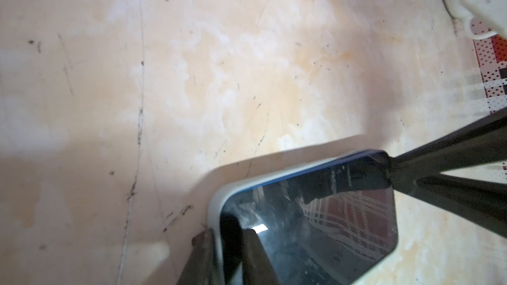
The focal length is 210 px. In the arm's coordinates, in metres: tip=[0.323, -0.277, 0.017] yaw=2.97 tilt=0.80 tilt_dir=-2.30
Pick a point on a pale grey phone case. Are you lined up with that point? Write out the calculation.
Pale grey phone case: pixel (217, 206)
Where the gripper would land, going straight down: (225, 244)
Offset right in the image ≈ -0.005 m
Offset up in the image ≈ 0.015 m
Image right, in the arm's axes = (cos(yaw), sin(yaw)) = (cos(2.97), sin(2.97)) = (-0.985, 0.171)
Image up, in the arm's axes = (-sin(yaw), cos(yaw)) = (-0.171, -0.985)
Move = offset right · image right + offset up · image up = -0.005 · (-0.985, 0.171) + 0.015 · (-0.171, -0.985) = (0.002, -0.016) m
Target = tip + move = (0.323, -0.277) + (0.002, -0.016) = (0.325, -0.293) m
Distance to move = √(0.002² + (-0.016)²) = 0.016 m
Lined up (within 0.02 m)? 0.016 < 0.02, so yes
